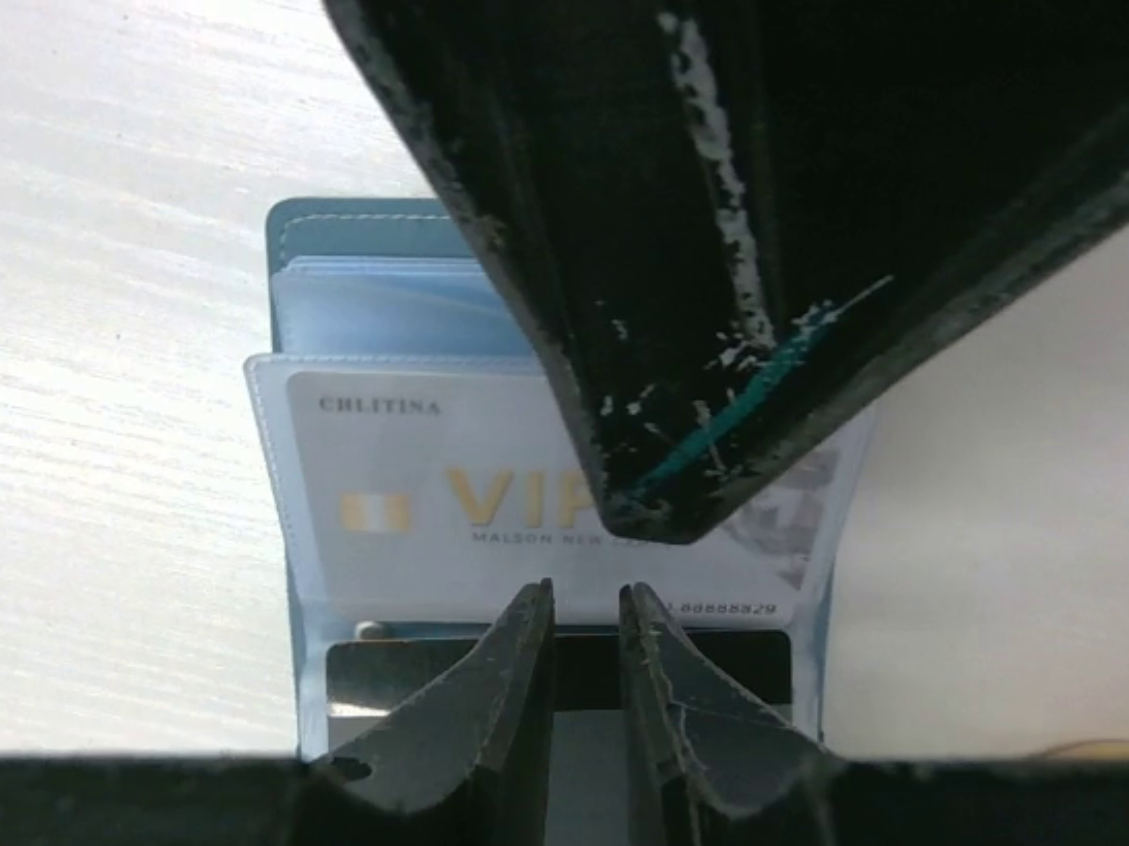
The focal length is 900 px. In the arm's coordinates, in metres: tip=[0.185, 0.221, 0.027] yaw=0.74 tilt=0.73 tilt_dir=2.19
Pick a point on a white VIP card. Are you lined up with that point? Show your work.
White VIP card: pixel (382, 506)
Where the gripper would land, going straight down: (584, 598)
Gap right in the image ≈ -0.031 m
Gap up in the image ≈ 0.018 m
Image right, in the arm's axes = (cos(yaw), sin(yaw)) = (cos(0.74), sin(0.74)) = (0.738, 0.674)
Image up, in the arm's axes = (-sin(yaw), cos(yaw)) = (-0.674, 0.738)
Move = gap right · image right + gap up · image up = -0.031 · (0.738, 0.674) + 0.018 · (-0.674, 0.738) = (-0.035, -0.008) m
New position = tip + move = (0.185, 0.221) + (-0.035, -0.008) = (0.150, 0.213) m
Distance to move = √((-0.035)² + (-0.008)²) = 0.036 m
Lined up (within 0.02 m)? 0.036 ≥ 0.02, so no
